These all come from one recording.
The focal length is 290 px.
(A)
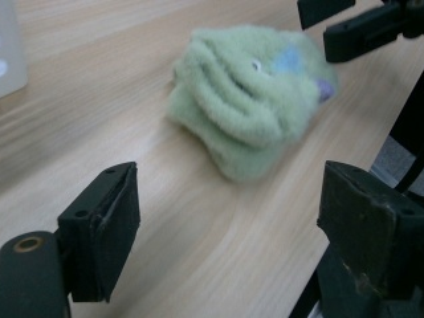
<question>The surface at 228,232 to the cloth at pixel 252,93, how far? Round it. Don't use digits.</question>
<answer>Seven centimetres.</answer>
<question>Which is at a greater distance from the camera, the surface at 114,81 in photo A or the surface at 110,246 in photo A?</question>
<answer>The surface at 114,81 in photo A.</answer>
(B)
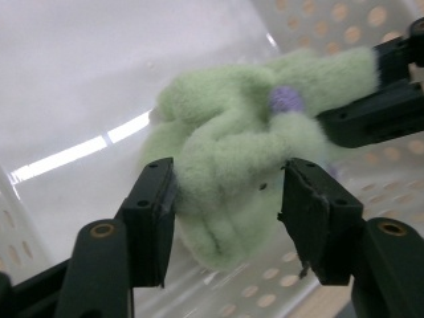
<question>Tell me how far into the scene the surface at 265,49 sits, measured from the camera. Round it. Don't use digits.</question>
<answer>Twenty-one centimetres.</answer>
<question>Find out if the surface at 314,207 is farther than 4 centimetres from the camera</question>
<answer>Yes.</answer>
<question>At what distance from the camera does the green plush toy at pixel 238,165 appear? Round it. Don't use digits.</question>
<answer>Twelve centimetres.</answer>
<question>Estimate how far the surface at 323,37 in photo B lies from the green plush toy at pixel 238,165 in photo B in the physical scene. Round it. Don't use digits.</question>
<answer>Twelve centimetres.</answer>
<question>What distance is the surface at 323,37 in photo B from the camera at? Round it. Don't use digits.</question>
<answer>Nineteen centimetres.</answer>
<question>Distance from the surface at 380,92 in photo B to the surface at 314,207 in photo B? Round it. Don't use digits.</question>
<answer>Seven centimetres.</answer>
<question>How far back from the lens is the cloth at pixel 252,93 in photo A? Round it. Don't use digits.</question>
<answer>Fifteen centimetres.</answer>
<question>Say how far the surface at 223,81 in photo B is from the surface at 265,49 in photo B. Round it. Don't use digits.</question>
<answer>Nine centimetres.</answer>
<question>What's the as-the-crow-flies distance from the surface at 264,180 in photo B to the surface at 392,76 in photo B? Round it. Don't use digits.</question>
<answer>Eight centimetres.</answer>
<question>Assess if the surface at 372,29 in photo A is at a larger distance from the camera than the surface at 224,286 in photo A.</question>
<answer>Yes.</answer>
